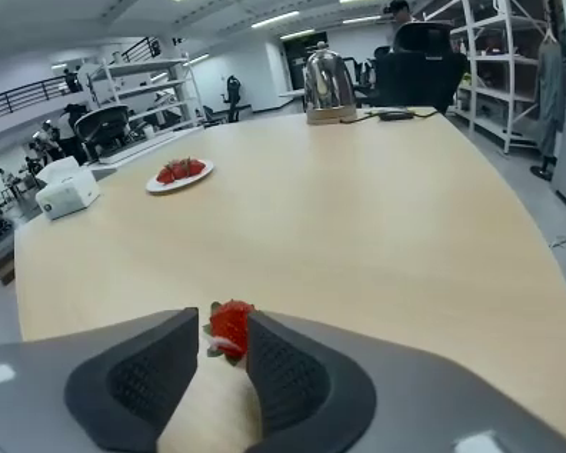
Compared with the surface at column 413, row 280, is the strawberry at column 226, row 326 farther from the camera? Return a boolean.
False
